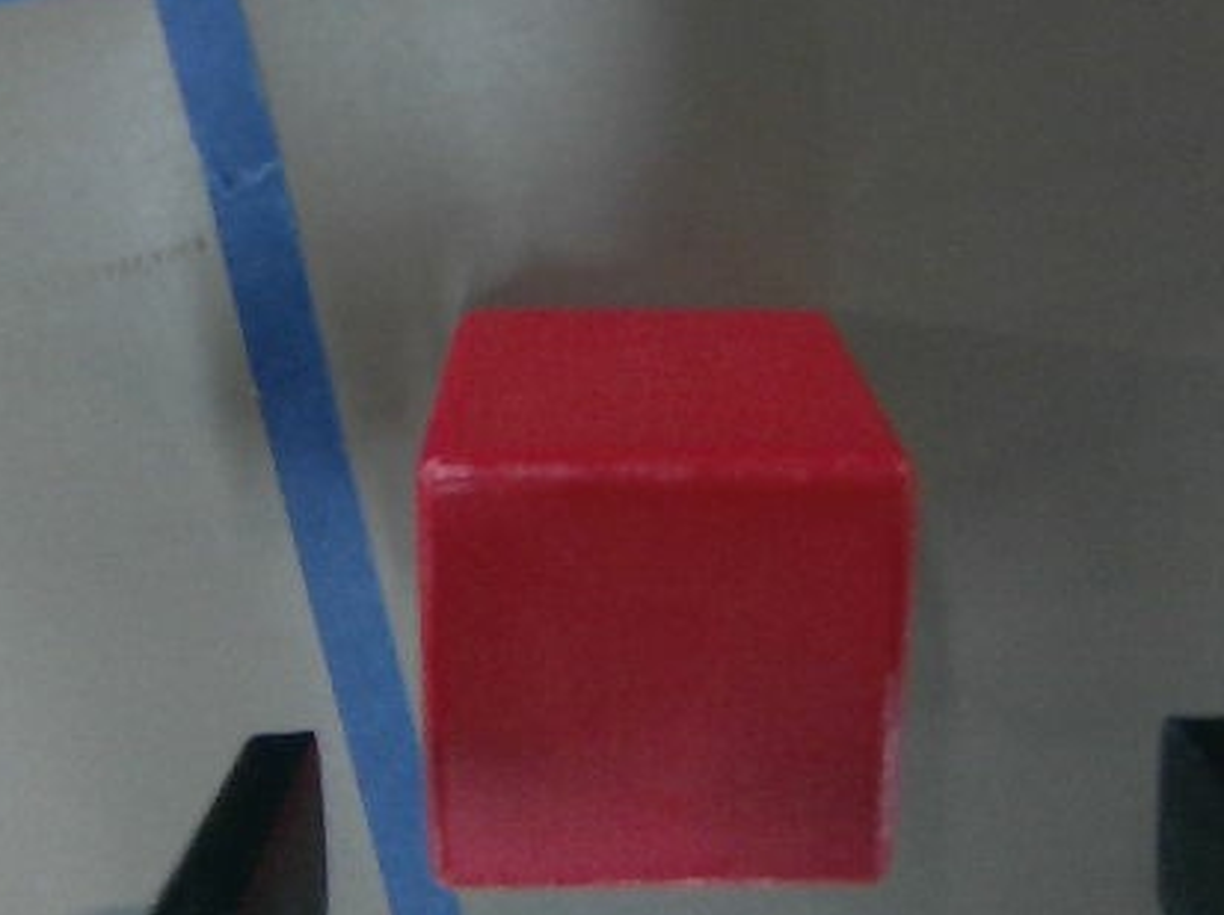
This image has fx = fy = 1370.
Question: What's the actual width across the red block in cm? A rough figure will do.
Answer: 5 cm

Question: How far away does the red block sit from the point where this was shot?
(1) 28 cm (2) 7 cm (3) 14 cm
Answer: (3)

